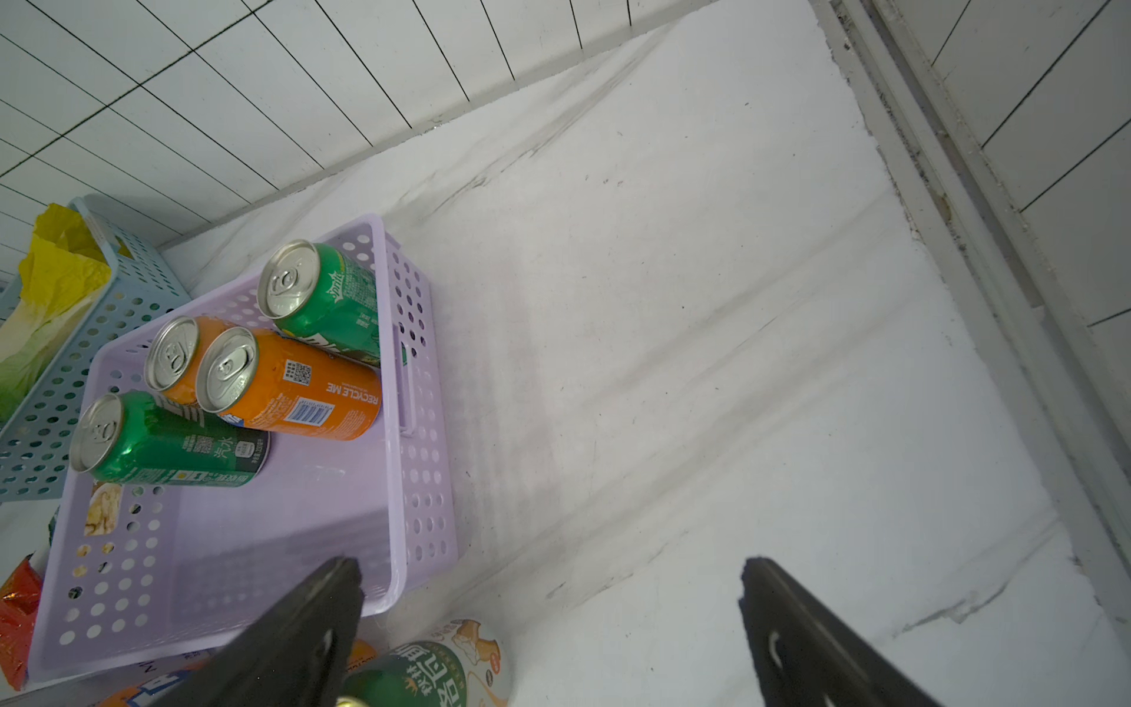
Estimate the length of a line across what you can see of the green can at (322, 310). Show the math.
Real size ≈ 6.2 cm
Endpoints: (311, 344), (342, 255)
Size in pixels = √((342 - 311)² + (344 - 255)²) = 94 px
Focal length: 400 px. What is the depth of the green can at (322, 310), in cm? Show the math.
Distance from the camera = focal length · real size / size in pixels = 400 · 6.2 / 94 = 26.4 cm
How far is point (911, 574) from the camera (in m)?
0.213
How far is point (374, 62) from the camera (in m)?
0.411
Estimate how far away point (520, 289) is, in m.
0.342
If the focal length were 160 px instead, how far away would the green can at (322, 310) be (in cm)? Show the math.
Distance from the camera = focal length · real size / size in pixels = 160 · 6.2 / 94 = 10.6 cm
